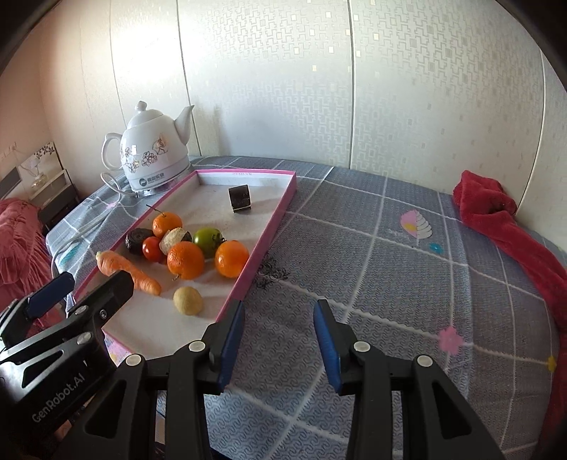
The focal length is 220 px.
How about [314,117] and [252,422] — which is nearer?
[252,422]

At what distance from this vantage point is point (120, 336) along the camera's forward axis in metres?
0.161

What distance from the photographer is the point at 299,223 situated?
267 millimetres

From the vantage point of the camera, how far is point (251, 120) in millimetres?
408

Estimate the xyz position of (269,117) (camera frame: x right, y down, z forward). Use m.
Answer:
(-0.018, -0.264, 0.387)

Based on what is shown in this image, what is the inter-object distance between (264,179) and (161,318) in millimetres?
250

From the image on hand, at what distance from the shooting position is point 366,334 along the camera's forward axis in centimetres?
15.6

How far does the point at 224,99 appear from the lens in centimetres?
39.2

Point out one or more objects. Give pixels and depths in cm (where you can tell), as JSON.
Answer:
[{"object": "small yellow fruit", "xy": [188, 300], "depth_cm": 16.8}, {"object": "dark-skinned cut chunk", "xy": [240, 197], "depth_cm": 27.1}, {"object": "white flowered kettle", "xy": [156, 152], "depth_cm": 33.6}, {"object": "pink-rimmed white tray", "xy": [280, 209], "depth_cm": 25.5}, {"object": "grey checked tablecloth", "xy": [390, 265], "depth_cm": 20.6}, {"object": "red cloth", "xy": [507, 226]}]

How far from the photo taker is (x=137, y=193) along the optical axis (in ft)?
1.243

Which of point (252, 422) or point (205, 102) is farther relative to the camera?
point (205, 102)

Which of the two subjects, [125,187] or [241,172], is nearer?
[241,172]

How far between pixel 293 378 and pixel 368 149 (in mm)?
378

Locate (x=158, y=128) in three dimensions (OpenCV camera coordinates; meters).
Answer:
(-0.230, -0.228, 0.327)

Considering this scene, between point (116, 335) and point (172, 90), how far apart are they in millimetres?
577

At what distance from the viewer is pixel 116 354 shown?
5.78 inches

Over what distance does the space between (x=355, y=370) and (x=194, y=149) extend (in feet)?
2.021

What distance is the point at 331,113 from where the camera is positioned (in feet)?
1.092
